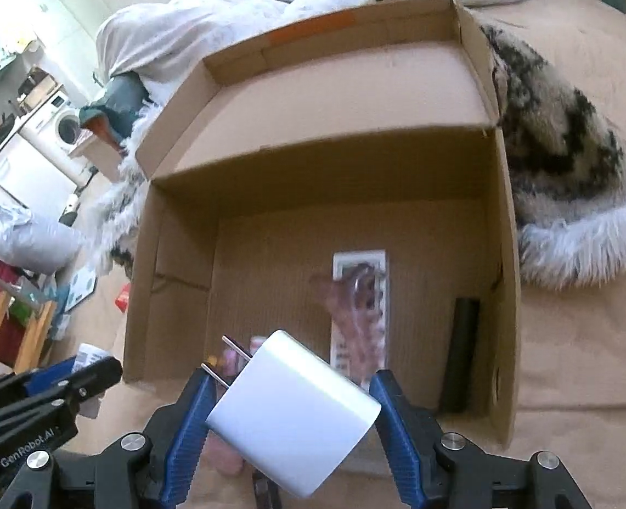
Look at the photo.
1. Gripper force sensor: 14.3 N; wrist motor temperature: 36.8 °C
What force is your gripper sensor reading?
14.3 N.
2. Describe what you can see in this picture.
A gripper with blue pads holds a white plug charger in front of an open cardboard box with a few items in it, with fluffy fabric and a cluttered room with a washing machine in the background.
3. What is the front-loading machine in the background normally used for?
It is used for washing clothes.
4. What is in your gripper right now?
A white plug charger.
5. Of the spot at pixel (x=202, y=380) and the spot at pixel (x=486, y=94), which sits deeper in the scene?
The spot at pixel (x=486, y=94).
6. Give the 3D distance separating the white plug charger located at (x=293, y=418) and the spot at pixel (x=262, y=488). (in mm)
189 millimeters.
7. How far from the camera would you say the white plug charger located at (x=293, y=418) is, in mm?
92 millimeters.
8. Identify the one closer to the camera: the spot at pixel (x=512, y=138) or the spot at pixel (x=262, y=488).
The spot at pixel (x=262, y=488).
